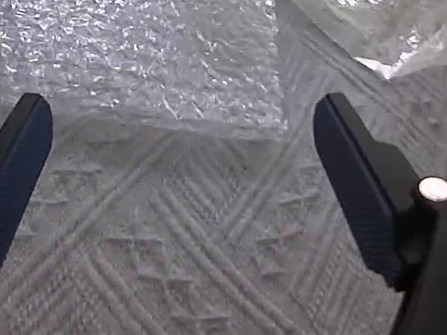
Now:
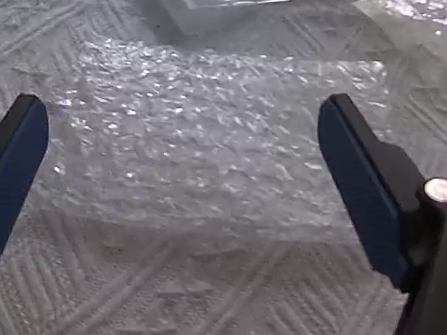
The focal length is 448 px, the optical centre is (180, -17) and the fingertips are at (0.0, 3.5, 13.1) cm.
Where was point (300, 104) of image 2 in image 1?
[191, 25]
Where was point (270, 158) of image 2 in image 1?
[159, 64]
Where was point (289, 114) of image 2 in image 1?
[179, 32]
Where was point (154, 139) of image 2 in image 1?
[61, 46]
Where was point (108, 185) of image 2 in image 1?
[21, 80]
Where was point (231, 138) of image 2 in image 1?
[126, 47]
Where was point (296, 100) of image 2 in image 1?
[186, 21]
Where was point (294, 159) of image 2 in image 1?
[179, 65]
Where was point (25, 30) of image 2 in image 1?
out of view
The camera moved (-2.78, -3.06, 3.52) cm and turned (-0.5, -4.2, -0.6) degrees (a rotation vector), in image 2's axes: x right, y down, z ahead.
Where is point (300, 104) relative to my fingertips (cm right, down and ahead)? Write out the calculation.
Match in image 1: (191, 25)
Lens distortion: too large to triangulate
Estimated depth ~ 17.9 cm
Right of the camera ~ 5.1 cm
Down from the camera ~ 5.1 cm
From the fingertips = (right, down, depth) - fingertips = (5.1, 5.1, 17.9) - (0.0, 3.5, 13.1) = (5.1, 1.6, 4.8) cm
Would the fingertips close on that exact spot? no
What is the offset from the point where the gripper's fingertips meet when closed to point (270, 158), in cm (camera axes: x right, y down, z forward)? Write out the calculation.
Match in image 1: (159, 64)
Lens distortion: too large to triangulate
Estimated depth ~ 15.8 cm
Right of the camera ~ 3.4 cm
Down from the camera ~ 6.6 cm
From the fingertips = (right, down, depth) - fingertips = (3.4, 6.6, 15.8) - (0.0, 3.5, 13.1) = (3.4, 3.1, 2.7) cm
Would the fingertips close on that exact spot? no
